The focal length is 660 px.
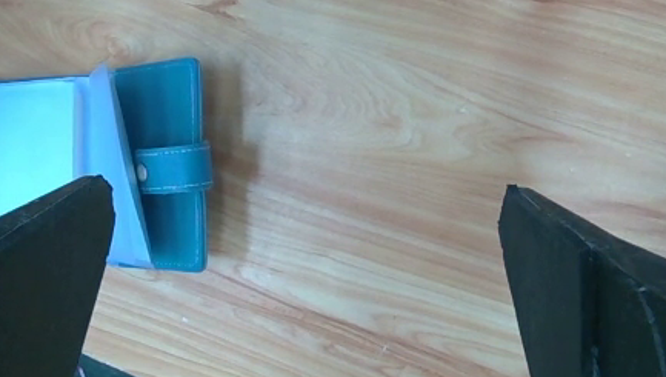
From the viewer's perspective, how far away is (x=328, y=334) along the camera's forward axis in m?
0.340

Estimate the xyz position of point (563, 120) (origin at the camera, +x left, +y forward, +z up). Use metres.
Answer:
(-0.109, 0.309, 0.032)

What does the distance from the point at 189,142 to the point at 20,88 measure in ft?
0.386

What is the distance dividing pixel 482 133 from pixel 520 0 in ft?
0.218

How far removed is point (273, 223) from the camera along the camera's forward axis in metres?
0.343

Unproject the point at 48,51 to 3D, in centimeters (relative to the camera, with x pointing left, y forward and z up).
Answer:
(16.2, 36.7, 7.8)

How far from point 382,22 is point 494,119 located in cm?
7.3

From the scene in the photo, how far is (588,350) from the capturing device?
3.92 inches

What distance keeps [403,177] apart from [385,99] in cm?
4.0

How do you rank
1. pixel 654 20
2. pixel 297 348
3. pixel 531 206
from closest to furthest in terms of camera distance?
pixel 531 206 → pixel 654 20 → pixel 297 348

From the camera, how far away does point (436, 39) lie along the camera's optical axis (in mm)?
320

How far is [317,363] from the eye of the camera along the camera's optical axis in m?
0.342

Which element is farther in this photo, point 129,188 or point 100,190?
point 129,188

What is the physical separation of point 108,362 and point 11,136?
0.442 feet

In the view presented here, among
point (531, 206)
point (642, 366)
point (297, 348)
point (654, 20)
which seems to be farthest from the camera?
point (297, 348)

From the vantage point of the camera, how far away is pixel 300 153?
1.109 ft

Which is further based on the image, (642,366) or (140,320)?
(140,320)

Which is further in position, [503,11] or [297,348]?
[297,348]

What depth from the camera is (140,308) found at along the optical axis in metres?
0.362

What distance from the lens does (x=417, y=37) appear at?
322 millimetres

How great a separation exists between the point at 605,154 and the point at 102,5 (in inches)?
10.80

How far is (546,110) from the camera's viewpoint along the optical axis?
12.23 inches

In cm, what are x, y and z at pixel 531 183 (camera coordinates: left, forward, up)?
(-9.4, 31.4, 0.3)
